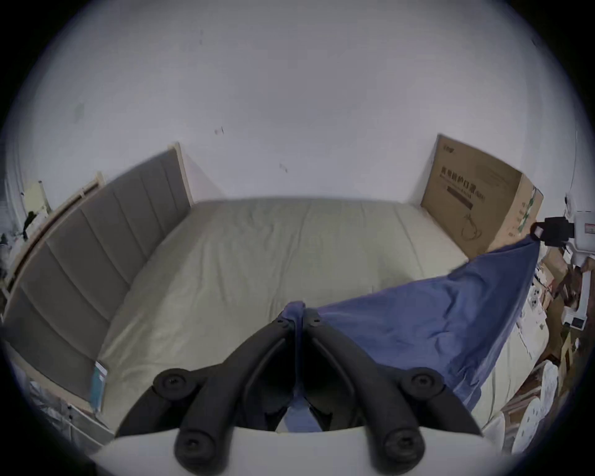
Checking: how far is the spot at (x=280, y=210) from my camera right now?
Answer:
Maybe 33.7 inches.
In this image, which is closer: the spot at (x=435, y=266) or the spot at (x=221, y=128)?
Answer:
The spot at (x=435, y=266) is closest.
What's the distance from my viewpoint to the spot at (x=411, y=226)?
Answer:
30.4 inches from the camera.
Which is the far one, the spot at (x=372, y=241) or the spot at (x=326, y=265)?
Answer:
The spot at (x=372, y=241) is further away.
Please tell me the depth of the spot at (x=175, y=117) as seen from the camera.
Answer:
The camera is 25.4 inches from the spot at (x=175, y=117).
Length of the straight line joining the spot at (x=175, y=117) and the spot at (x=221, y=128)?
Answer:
11.5 inches or so.
